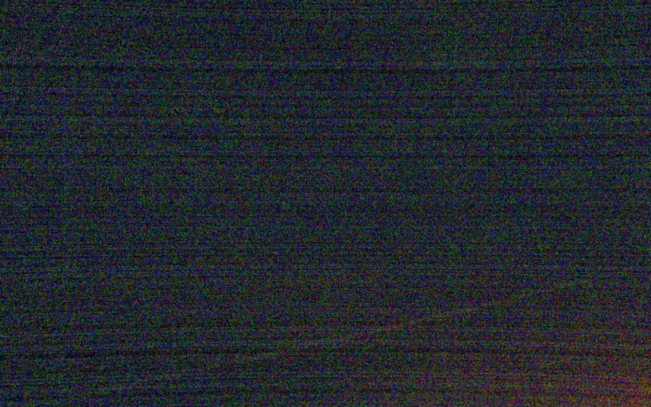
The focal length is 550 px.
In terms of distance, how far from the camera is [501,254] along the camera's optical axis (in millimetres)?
10077

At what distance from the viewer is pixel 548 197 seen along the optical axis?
17347 mm

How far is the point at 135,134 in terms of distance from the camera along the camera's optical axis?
27.8ft

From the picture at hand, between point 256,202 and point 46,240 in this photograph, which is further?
point 256,202

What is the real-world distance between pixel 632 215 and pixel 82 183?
22.1m

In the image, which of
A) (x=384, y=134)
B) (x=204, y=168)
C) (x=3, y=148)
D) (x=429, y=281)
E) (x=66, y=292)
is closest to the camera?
(x=66, y=292)

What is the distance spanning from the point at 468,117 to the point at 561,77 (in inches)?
124

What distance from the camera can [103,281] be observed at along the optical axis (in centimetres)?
655

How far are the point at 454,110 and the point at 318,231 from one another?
484cm

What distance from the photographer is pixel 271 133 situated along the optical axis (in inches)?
496

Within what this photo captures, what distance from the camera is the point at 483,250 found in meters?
9.90

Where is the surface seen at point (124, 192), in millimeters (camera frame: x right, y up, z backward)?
(-3058, 168, -8653)

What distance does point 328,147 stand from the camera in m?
12.0

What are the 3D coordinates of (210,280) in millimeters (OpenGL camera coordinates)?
(-1481, -959, -7282)

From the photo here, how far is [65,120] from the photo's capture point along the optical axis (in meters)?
8.00

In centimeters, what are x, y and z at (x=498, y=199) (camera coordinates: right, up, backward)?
(468, 9, -1458)

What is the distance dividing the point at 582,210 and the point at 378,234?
1114 cm

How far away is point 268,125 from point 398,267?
4.13 metres

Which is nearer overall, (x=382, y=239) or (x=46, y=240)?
(x=46, y=240)

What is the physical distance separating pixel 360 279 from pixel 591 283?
4.08 m

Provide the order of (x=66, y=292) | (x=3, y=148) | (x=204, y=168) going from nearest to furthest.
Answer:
(x=66, y=292), (x=3, y=148), (x=204, y=168)

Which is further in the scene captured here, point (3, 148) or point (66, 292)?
point (3, 148)

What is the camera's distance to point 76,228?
813 centimetres
